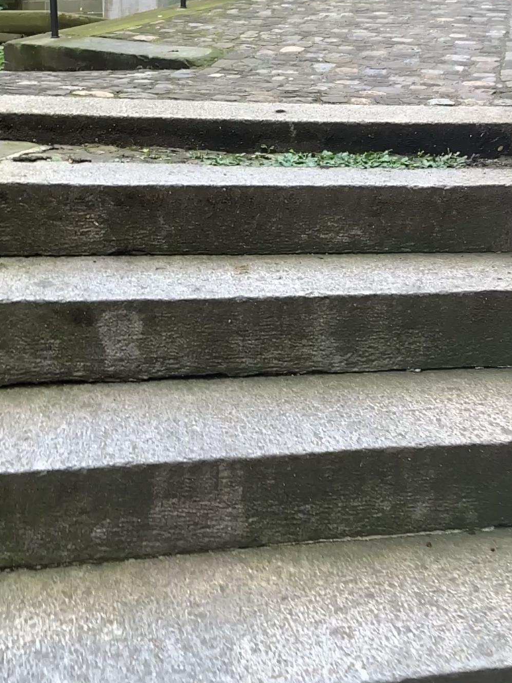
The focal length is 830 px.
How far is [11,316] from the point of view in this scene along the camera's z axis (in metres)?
1.58

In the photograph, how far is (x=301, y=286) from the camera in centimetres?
171

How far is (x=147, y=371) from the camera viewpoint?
1.64 metres

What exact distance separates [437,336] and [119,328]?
0.66 m

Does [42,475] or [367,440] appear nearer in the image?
[42,475]

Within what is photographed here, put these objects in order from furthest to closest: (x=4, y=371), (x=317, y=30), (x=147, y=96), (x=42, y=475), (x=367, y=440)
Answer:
(x=317, y=30) > (x=147, y=96) > (x=4, y=371) > (x=367, y=440) > (x=42, y=475)

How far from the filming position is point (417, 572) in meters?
1.38

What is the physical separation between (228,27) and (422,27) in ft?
3.30

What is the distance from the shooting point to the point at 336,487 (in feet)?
4.72

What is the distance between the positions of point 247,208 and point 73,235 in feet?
1.33

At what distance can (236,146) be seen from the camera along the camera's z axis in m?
2.39

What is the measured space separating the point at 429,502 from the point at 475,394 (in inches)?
10.7

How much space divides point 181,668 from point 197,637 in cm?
6

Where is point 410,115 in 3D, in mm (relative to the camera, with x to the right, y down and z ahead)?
(496, -726, 2615)

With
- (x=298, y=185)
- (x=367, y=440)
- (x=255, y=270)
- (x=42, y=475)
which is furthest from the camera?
(x=298, y=185)

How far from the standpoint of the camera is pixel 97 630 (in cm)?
122

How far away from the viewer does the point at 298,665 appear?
117 centimetres

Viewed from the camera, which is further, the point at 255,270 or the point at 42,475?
the point at 255,270

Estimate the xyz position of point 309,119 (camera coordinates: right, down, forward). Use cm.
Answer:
(17, -69, 255)

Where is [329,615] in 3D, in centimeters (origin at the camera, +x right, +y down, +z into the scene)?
(11, 41, 127)

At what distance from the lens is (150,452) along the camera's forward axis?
1.38 metres

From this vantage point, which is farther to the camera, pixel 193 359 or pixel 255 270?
pixel 255 270

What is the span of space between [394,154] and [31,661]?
162cm
